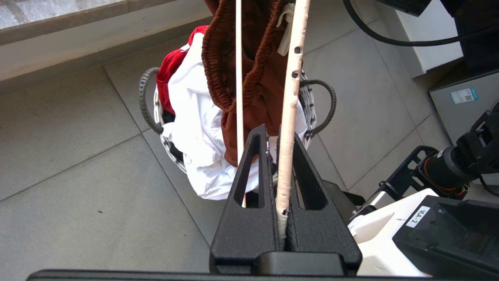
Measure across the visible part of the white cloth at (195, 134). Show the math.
Physical size ≈ 25.6 cm
Edges: (179, 67), (211, 199)
Size in pixels = √((211 - 179)² + (199 - 67)²) = 136 px
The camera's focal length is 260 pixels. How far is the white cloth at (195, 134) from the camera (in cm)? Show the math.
Distance from the camera = focal length · physical size / size in pixels = 260 · 25.6 / 136 = 48.9 cm
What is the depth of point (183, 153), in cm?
49.2
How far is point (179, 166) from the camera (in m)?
0.506
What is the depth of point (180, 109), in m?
0.468
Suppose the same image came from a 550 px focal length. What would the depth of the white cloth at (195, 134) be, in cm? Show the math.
Distance from the camera = focal length · physical size / size in pixels = 550 · 25.6 / 136 = 103.5 cm
